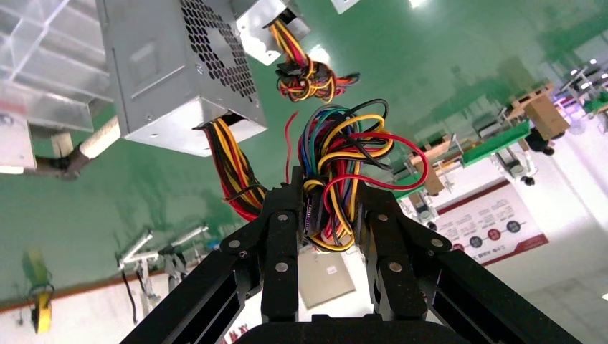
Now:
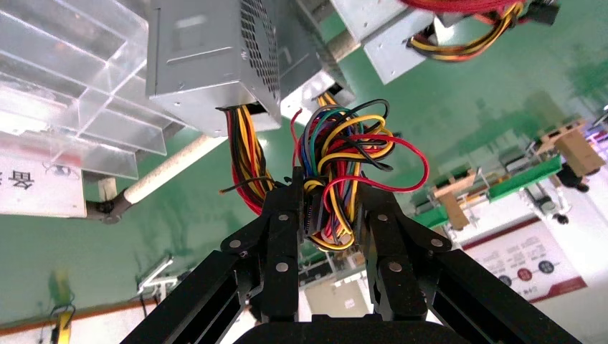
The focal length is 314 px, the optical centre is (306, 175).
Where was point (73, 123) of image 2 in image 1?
[6, 62]
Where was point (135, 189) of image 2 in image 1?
[92, 142]
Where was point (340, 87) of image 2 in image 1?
[293, 15]
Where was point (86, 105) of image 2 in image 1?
[19, 43]
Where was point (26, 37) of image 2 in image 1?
out of view
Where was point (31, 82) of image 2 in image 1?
out of view
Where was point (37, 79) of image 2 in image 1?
out of view
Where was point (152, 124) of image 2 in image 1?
[103, 71]
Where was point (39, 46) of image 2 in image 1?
out of view
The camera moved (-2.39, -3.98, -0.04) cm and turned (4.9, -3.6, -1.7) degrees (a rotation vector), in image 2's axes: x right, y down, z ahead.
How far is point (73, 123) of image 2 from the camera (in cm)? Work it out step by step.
Match in image 1: (6, 62)
Lens distortion: small
With the camera's turn undone = (6, 62) rotated by (-4.9, 3.6, 1.7) degrees = (52, 89)
Parallax in y = 89 - 123 = -34 px
Pixels from centre = 89 - 175 = -86 px
Depth = (focal length · move down - pixels from centre · move ahead) / parallax = (314 · (-3.98) - (-86) · (-0.04)) / (-34) = (-1249.72 - 3.44) / (-34) = -1253.16 / (-34) = 36.9 cm
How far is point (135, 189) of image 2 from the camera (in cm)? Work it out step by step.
Match in image 1: (92, 142)
Lens distortion: small
With the camera's turn undone = (92, 142) rotated by (-4.9, 3.6, 1.7) degrees = (122, 164)
Parallax in y = 164 - 189 = -25 px
Pixels from centre = 164 - 175 = -11 px
Depth = (focal length · move down - pixels from centre · move ahead) / parallax = (314 · (-3.98) - (-11) · (-0.04)) / (-25) = (-1249.72 - 0.44) / (-25) = -1250.16 / (-25) = 50.0 cm
